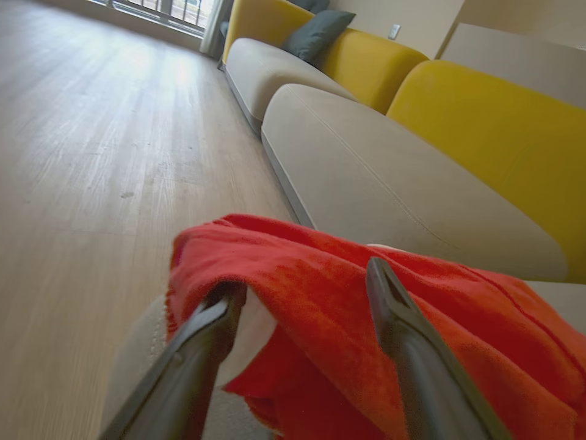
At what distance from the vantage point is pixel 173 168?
103.1 centimetres

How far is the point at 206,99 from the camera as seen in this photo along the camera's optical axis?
178.0 centimetres

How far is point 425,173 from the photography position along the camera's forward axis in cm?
71.5

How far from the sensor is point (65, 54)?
5.275 feet

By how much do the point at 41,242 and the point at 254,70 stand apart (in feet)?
4.185

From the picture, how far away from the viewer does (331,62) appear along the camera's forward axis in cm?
195.8

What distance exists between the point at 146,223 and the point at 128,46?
205.0 cm

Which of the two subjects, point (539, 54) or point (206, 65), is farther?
point (206, 65)

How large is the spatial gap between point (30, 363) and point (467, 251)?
715 mm

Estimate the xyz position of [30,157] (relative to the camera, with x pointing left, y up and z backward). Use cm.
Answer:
(72.5, 17.3, -83.5)

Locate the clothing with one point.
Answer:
[317,293]

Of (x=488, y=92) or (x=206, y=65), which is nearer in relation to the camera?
(x=488, y=92)

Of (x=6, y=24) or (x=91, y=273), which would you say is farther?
(x=6, y=24)

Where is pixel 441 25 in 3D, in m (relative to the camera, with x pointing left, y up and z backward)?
(-0.865, 1.133, -1.691)

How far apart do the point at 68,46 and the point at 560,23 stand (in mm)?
2719

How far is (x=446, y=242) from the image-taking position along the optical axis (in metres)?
0.498

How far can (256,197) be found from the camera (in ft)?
3.466

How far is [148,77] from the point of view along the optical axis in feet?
5.746
